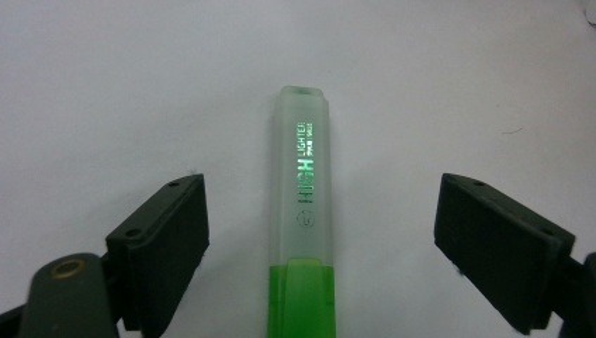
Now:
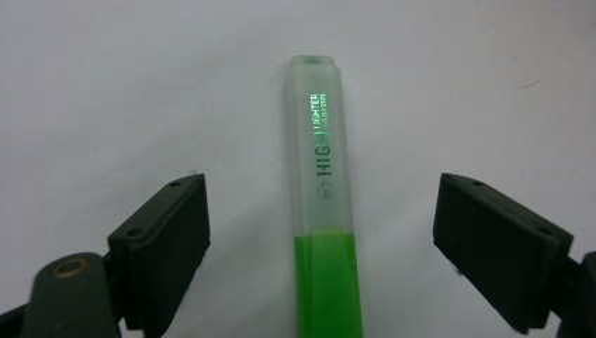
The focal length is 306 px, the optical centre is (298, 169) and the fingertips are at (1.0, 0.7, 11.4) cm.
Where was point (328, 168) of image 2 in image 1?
[310, 196]
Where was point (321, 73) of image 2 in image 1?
[309, 104]
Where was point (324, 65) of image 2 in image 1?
[312, 96]
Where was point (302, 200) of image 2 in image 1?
[281, 228]
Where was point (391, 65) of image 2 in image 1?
[379, 103]
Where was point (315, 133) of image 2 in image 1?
[299, 160]
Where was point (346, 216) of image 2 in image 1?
[326, 247]
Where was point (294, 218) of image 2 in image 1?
[271, 247]
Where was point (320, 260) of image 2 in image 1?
[295, 292]
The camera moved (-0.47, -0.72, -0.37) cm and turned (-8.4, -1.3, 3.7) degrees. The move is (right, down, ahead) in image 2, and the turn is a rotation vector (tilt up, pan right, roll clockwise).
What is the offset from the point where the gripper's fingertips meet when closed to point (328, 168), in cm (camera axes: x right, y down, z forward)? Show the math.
In image 1: (310, 196)
Lens distortion: small
Without the rotation = (310, 196) rotated by (8.4, 1.3, -3.7) degrees = (317, 150)
Disparity in y = 150 - 168 = -18 px
Pixels from centre = 150 - 169 = -19 px
Depth = (focal length × move down - pixels from centre × move ahead) / disparity = (306 × (-0.72) - (-19) × (-0.37)) / (-18) = (-220.32 - 7.03) / (-18) = -227.35 / (-18) = 12.6 cm
Right of the camera = (x - centre x) × depth / focal length = (328 - 298) × 12.6 / 306 = 1.2 cm
Down from the camera = (y - centre y) × depth / focal length = (168 - 169) × 12.6 / 306 = 0.0 cm
From the fingertips = (right, down, depth) - fingertips = (1.2, 0.0, 12.6) - (1.0, 0.7, 11.4) = (0.2, -0.7, 1.2) cm
Between the fingers? maybe
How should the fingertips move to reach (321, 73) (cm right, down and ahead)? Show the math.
In image 1: (309, 104)
Lens distortion: small
Without the rotation = (309, 104) rotated by (8.4, 1.3, -3.7) degrees = (311, 54)
Disparity in y = 54 - 73 = -19 px
Pixels from centre = 54 - 169 = -115 px
Depth = (focal length × move down - pixels from centre × move ahead) / disparity = (306 × (-0.72) - (-115) × (-0.37)) / (-19) = (-220.32 - 42.55) / (-19) = -262.87 / (-19) = 13.8 cm
Right of the camera = (x - centre x) × depth / focal length = (321 - 298) × 13.8 / 306 = 1.0 cm
Down from the camera = (y - centre y) × depth / focal length = (73 - 169) × 13.8 / 306 = -4.3 cm
From the fingertips = (right, down, depth) - fingertips = (1.0, -4.3, 13.8) - (1.0, 0.7, 11.4) = (0.0, -5.0, 2.4) cm
Between the fingers? no
